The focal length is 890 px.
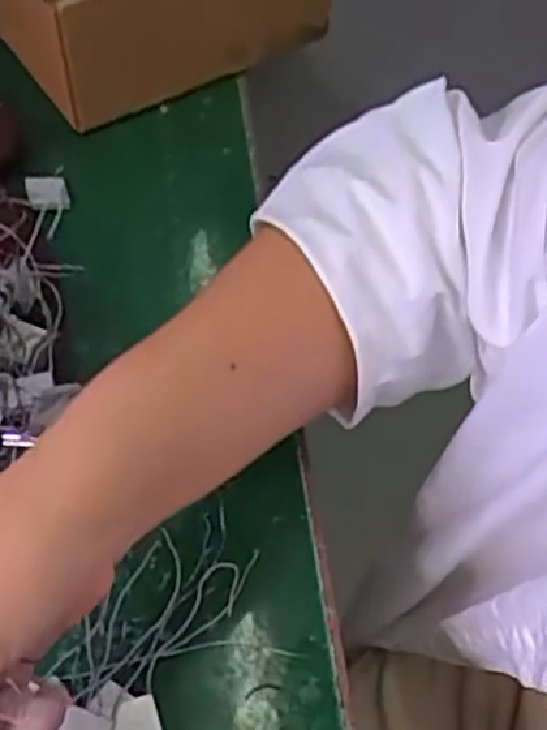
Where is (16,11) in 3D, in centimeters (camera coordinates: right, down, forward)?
(-13.6, -18.0, 50.5)

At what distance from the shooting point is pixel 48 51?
1.628 ft

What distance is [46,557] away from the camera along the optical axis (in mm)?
236

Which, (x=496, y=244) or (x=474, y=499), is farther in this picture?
(x=474, y=499)

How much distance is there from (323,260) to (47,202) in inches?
7.96

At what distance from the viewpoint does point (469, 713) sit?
440mm

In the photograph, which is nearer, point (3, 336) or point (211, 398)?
point (211, 398)

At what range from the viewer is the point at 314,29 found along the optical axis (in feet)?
1.853

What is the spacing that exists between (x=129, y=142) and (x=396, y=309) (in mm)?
236

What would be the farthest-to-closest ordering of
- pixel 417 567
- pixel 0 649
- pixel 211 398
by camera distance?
pixel 417 567
pixel 211 398
pixel 0 649

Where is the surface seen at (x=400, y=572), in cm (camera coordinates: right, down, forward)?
(6.6, 10.9, 45.7)

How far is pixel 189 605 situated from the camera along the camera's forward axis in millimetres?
338

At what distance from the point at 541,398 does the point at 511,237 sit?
5.6 cm

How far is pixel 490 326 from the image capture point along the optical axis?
0.327 meters

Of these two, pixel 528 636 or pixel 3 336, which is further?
pixel 3 336

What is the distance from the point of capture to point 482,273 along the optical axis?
1.091 ft

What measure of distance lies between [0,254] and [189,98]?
0.534 ft

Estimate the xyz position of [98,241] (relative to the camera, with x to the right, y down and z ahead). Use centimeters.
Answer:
(-8.8, -5.9, 46.2)

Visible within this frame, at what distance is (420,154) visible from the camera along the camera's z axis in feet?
1.121

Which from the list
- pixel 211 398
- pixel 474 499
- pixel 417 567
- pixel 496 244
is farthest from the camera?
pixel 417 567

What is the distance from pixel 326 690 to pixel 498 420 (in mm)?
123

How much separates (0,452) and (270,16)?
1.013 feet

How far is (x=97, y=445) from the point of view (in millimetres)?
263
